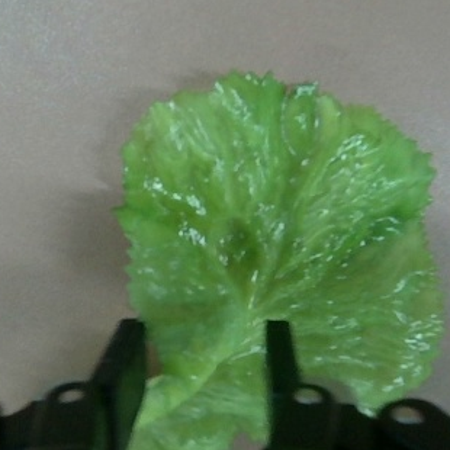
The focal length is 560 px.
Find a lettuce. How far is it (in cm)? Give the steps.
Pixel: (277, 225)
Endpoints: (128, 285), (442, 295)
Span in pixels = sqrt((442 - 128)^2 + (295 - 285)^2) = 314 px
Real span ≈ 10.6 cm
Distance from the camera = focal length * real span / span in pixels = 560 * 10.6 / 314 = 18.9 cm
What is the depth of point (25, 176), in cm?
18.7
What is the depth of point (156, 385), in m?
0.17
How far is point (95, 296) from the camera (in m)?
0.19
